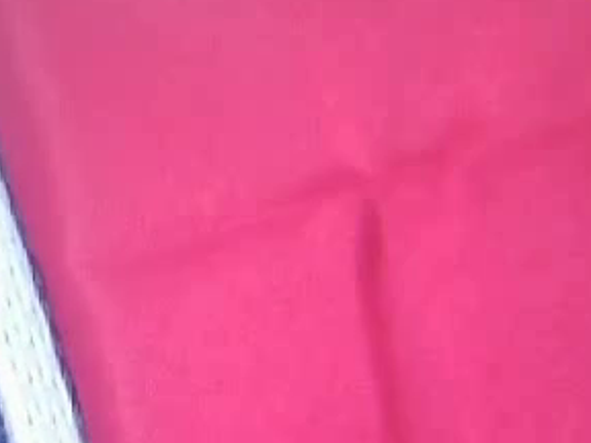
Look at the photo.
What's the distance from my viewpoint to the point at (220,308)? Measure in centimeters.

27.1

Estimate, in the real 3D scene, the distance from the point at (388,5) to the red cloth @ (559,232). Measure in centimeters.

8.4

In the actual world, the point at (460,366) is how far from the point at (378,337)? Measure in centimeters.

2.4

What is the true 3D distance from the point at (487,370) to the point at (489,134)? Measure in centimeters.

6.7

What is the depth value of the point at (378,337)? Measure in centimeters.

27.6

